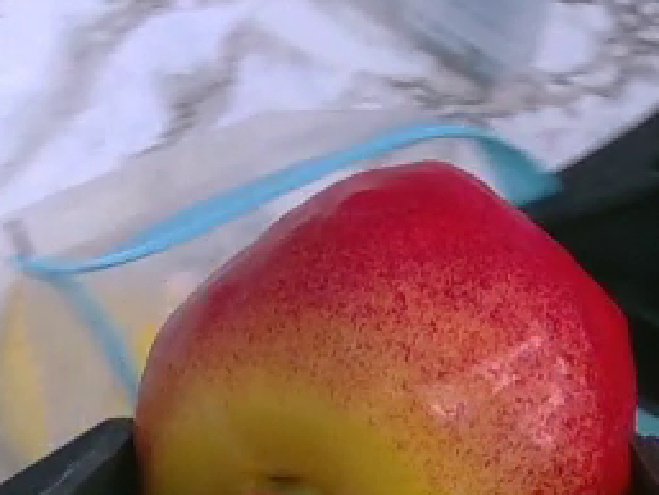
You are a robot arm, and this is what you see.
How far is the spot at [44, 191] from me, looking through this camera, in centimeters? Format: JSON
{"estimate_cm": 47}
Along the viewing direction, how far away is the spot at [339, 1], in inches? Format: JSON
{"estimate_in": 24}
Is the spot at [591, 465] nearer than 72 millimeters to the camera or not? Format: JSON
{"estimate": false}
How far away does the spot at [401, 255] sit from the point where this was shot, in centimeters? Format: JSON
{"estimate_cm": 12}
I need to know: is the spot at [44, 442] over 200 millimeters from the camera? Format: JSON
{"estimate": true}
